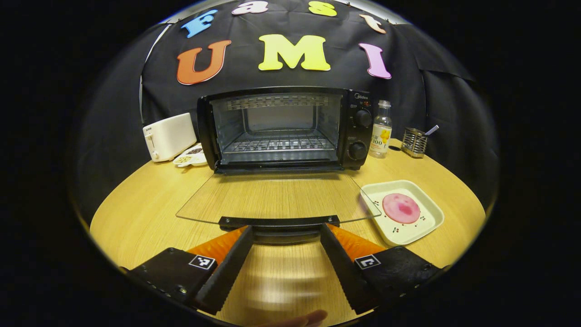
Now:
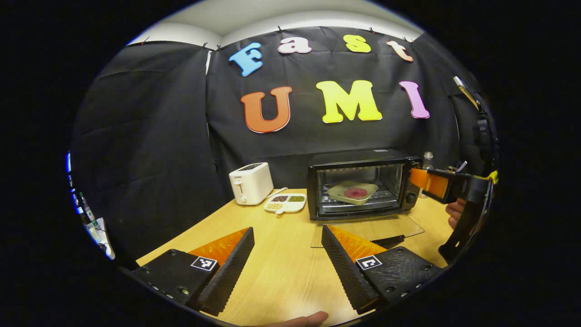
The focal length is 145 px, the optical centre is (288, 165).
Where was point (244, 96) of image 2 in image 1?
[181, 53]
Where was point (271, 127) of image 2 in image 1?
[200, 78]
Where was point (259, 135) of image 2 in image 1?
[187, 87]
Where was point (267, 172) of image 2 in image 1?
[187, 124]
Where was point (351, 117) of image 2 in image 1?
[292, 65]
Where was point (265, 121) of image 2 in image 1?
[195, 72]
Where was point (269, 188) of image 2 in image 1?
[189, 141]
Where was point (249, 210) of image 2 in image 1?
[162, 167]
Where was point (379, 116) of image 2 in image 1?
[327, 67]
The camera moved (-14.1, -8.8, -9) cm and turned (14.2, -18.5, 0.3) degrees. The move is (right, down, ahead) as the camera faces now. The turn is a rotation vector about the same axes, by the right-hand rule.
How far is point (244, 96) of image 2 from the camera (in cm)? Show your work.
Same point in image 1: (181, 53)
Lens distortion: too large to triangulate
Depth ~ 78.6 cm
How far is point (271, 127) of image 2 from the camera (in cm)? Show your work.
Same point in image 1: (200, 78)
Lens distortion: too large to triangulate
Depth ~ 79.8 cm
